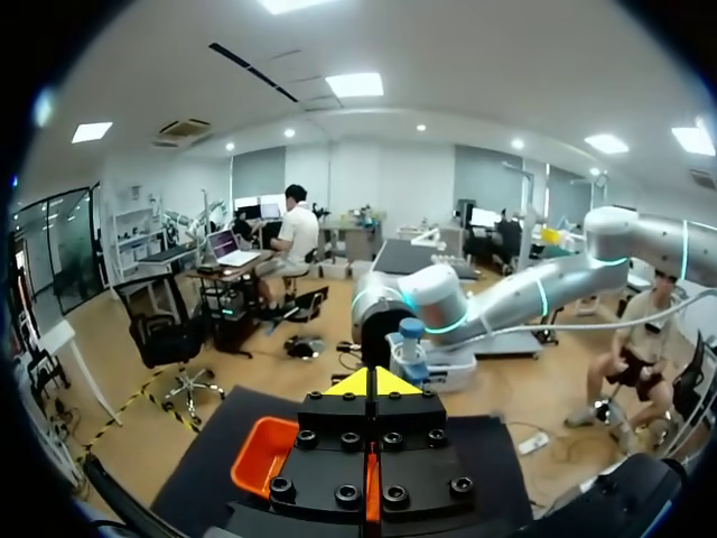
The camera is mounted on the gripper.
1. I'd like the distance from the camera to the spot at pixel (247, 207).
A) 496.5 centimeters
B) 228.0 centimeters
A
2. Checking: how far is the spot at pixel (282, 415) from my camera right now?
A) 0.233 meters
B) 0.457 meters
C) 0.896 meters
B
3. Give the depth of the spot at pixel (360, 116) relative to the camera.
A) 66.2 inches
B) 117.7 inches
B
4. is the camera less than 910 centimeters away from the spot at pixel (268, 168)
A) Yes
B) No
A
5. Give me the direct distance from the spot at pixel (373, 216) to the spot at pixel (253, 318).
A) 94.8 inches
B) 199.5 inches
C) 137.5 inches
A
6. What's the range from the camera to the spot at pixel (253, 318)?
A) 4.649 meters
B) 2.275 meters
B
